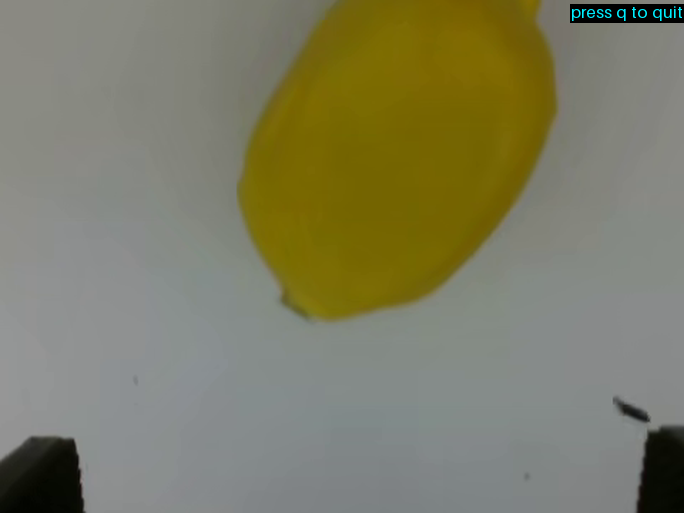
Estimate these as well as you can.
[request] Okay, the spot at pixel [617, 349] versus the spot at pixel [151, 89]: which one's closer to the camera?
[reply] spot at pixel [151, 89]
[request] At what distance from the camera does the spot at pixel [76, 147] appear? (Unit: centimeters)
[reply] 21.1
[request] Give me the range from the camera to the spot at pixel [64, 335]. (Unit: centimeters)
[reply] 23.6
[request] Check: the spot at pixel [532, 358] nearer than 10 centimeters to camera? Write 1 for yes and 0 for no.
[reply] 0
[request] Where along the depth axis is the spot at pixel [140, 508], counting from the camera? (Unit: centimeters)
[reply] 26.3
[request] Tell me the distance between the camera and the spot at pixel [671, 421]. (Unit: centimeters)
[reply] 24.7
